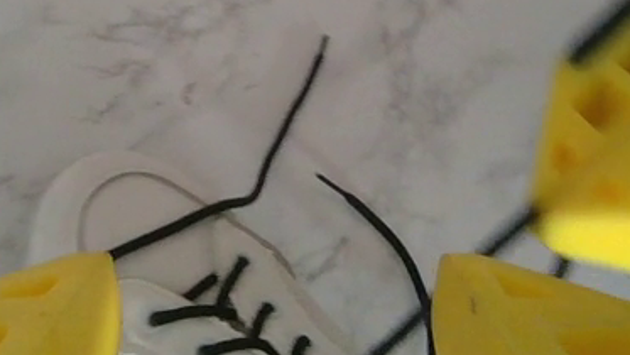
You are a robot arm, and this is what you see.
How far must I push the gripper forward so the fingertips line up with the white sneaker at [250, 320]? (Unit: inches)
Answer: 3.0 in.
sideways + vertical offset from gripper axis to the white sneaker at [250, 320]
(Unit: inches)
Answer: Left 0.3 in, then down 3.8 in.
